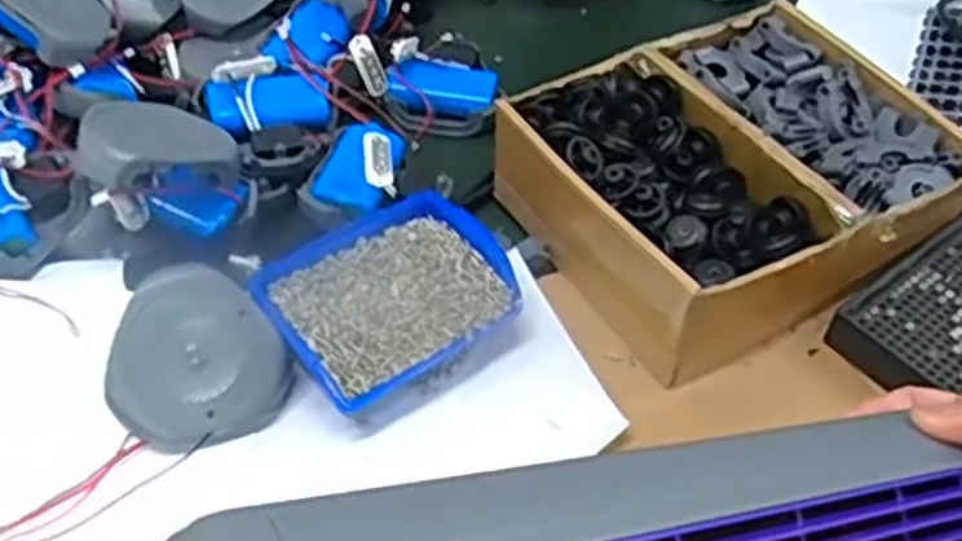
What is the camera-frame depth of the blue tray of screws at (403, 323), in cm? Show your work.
Opposite edges: (298, 363), (494, 237)
Actual size across the line of sight ≈ 11.3 cm
Apparent size = sqrt((494 - 298)^2 + (363 - 237)^2) = 233 px
Focal length ≈ 980 px
Depth = focal length * actual size / apparent size = 980 * 11.3 / 233 = 47.5 cm
